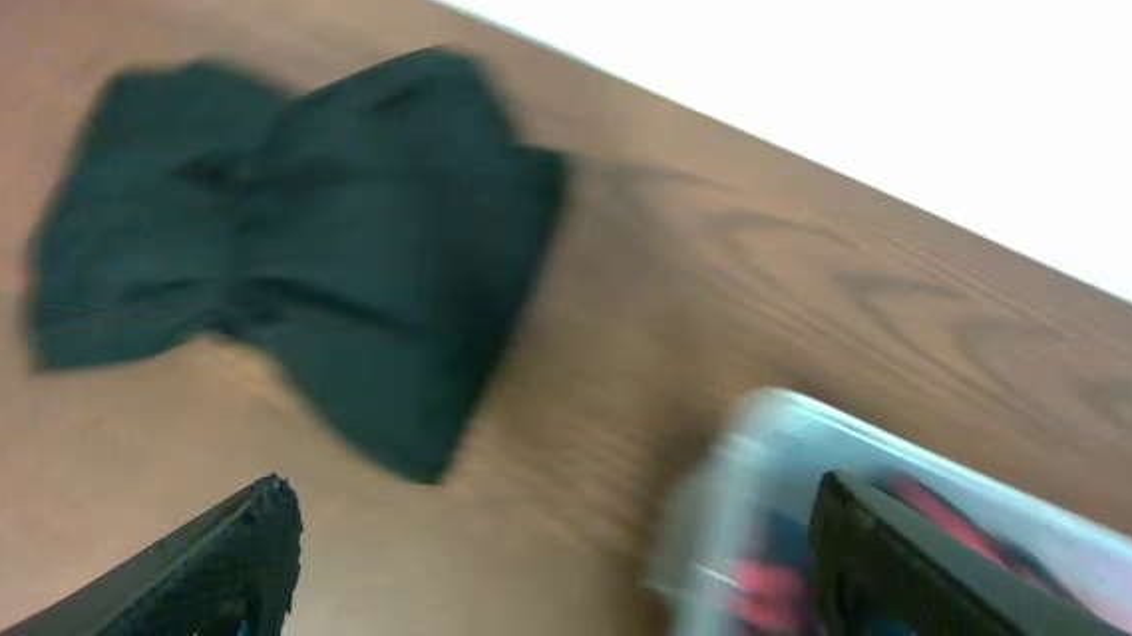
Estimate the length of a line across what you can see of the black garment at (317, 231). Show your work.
Physical size ≈ 28.1 cm
Edge pixels: (75, 157), (526, 295)
Size in pixels = √((526 − 75)² + (295 − 157)²) = 472 px
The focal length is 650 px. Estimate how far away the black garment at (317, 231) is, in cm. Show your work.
Distance from the camera = focal length × physical size / size in pixels = 650 × 28.1 / 472 = 38.7 cm
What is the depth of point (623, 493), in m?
0.390
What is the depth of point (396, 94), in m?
0.428
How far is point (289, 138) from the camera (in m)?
0.400
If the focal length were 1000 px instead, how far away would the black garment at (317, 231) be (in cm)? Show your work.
Distance from the camera = focal length × physical size / size in pixels = 1000 × 28.1 / 472 = 59.5 cm
